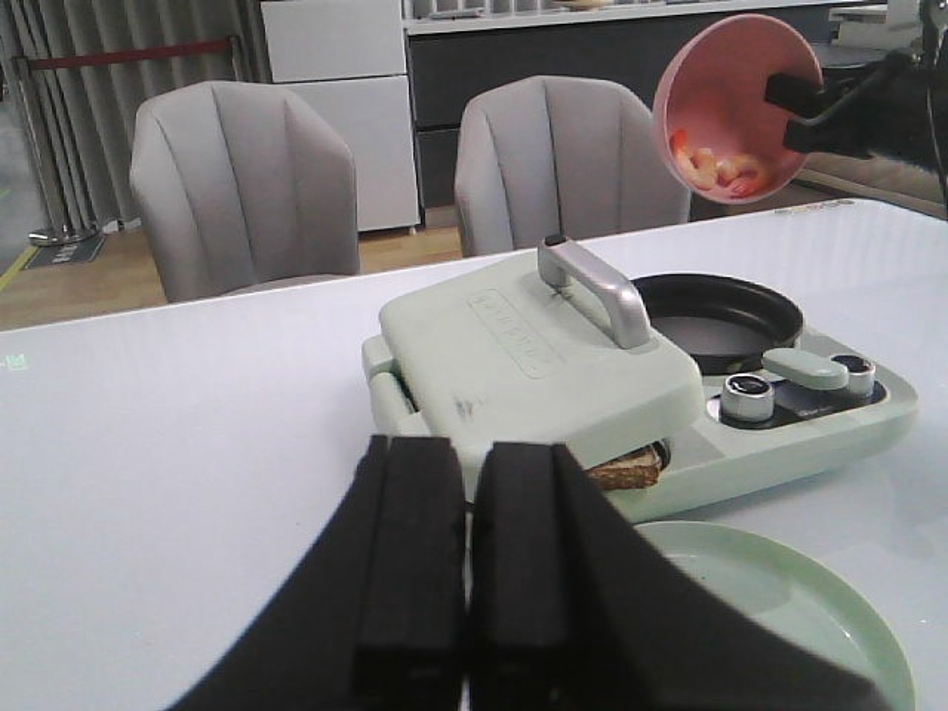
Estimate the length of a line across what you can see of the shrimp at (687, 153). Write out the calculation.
Real size ≈ 4.9 cm
Edges: (671, 137), (716, 182)
Size in the image = √((716 − 671)² + (182 − 137)²) = 64 px
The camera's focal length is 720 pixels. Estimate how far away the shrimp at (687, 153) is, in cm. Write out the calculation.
Depth = focal length × real size / size in the image = 720 × 4.9 / 64 = 55.1 cm
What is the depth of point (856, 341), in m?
0.712
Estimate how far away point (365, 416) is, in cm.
63.7
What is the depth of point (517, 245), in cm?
148.4
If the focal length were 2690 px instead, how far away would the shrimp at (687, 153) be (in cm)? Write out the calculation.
Depth = focal length × real size / size in the image = 2690 × 4.9 / 64 = 206.0 cm
